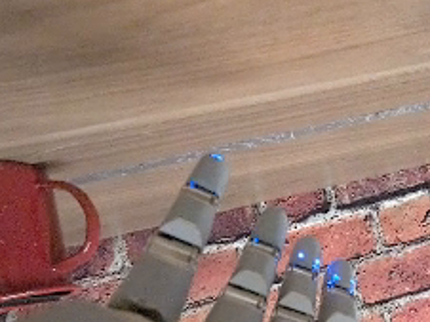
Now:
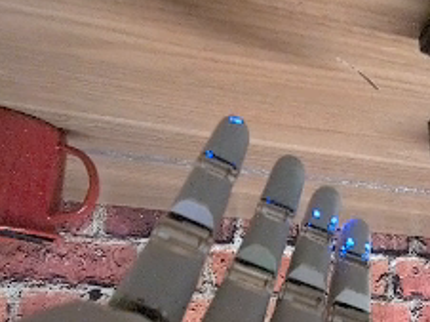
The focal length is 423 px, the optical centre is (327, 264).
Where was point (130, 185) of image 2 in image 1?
[138, 205]
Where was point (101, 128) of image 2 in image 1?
[78, 147]
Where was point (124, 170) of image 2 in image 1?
[125, 190]
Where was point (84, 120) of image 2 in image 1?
[56, 144]
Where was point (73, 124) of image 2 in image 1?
[46, 154]
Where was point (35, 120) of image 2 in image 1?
[2, 164]
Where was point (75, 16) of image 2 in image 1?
out of view
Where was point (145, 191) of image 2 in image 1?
[155, 206]
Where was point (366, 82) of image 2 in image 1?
out of view
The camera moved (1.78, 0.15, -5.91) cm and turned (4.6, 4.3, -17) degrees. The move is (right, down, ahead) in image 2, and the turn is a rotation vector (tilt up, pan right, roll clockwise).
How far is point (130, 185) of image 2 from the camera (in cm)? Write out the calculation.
In image 1: (138, 205)
Lens distortion: small, but non-square pixels can throw off triangulation
Depth by eye ≈ 48.9 cm
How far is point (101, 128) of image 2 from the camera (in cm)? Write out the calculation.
In image 1: (78, 147)
Lens distortion: small, but non-square pixels can throw off triangulation
Depth by eye ≈ 32.1 cm
